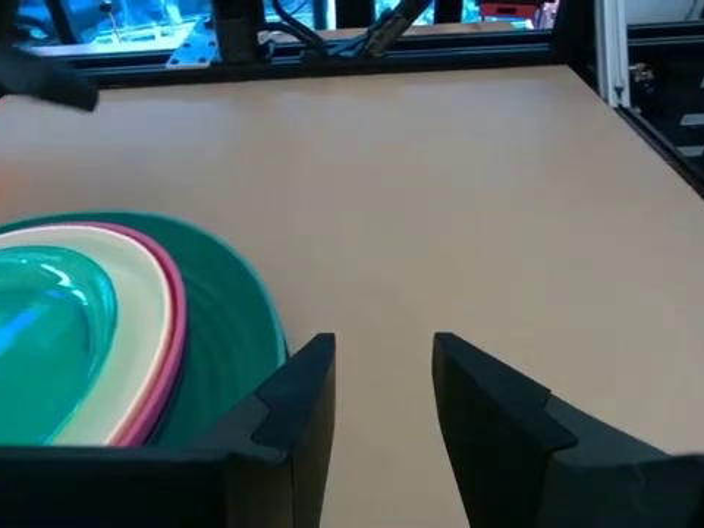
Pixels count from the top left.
> i need the depth for the surface at (233, 226)
32.6 cm
> i need the depth for the surface at (399, 272)
28.9 cm
> i need the depth for the surface at (228, 145)
41.3 cm
> i need the depth for the surface at (553, 354)
24.1 cm
> i need the depth for the surface at (387, 192)
35.1 cm
> i need the depth for the surface at (424, 178)
36.5 cm
> For this image, determine the depth of the surface at (342, 85).
49.9 cm
> How far is the surface at (387, 192) located from the surface at (424, 178)?
3.5 cm
